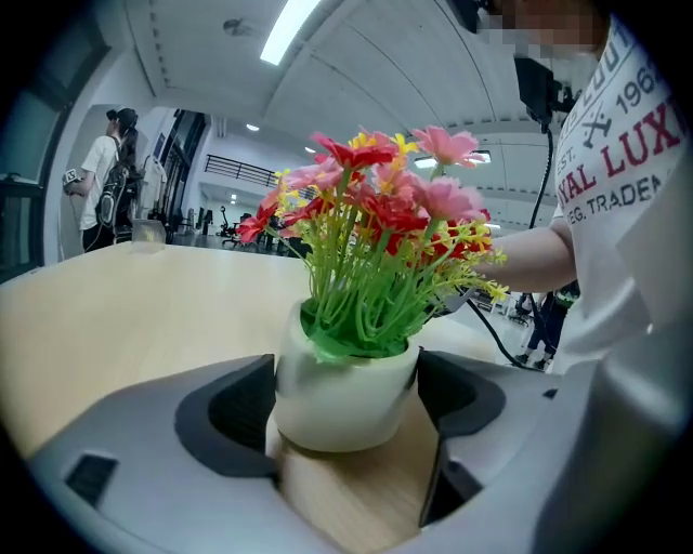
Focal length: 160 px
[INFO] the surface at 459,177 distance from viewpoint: 2.79 meters
